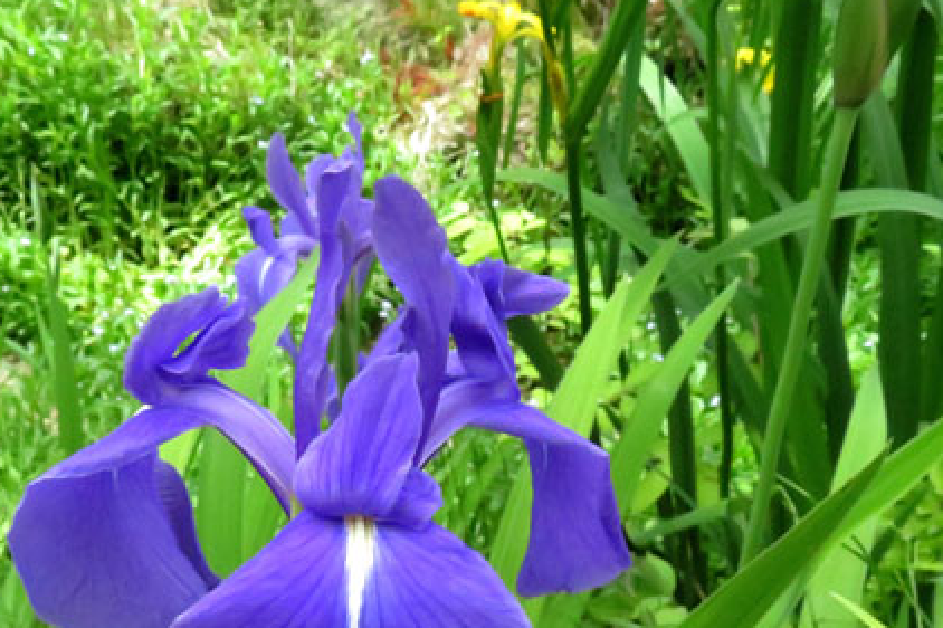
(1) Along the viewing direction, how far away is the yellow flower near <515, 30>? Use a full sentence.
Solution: Relative to the camera, the yellow flower near <515, 30> sits at a depth of 85.2 centimetres.
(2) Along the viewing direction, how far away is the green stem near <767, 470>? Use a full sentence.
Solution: Relative to the camera, the green stem near <767, 470> sits at a depth of 57.4 centimetres.
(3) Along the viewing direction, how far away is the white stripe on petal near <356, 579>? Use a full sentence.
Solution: Relative to the camera, the white stripe on petal near <356, 579> sits at a depth of 42.8 centimetres.
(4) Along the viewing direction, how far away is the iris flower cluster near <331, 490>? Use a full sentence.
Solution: Relative to the camera, the iris flower cluster near <331, 490> sits at a depth of 43.6 centimetres.
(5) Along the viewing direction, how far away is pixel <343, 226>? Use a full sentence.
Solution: Relative to the camera, pixel <343, 226> sits at a depth of 47.8 centimetres.
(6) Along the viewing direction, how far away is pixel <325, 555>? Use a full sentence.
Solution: Relative to the camera, pixel <325, 555> sits at a depth of 43.1 centimetres.
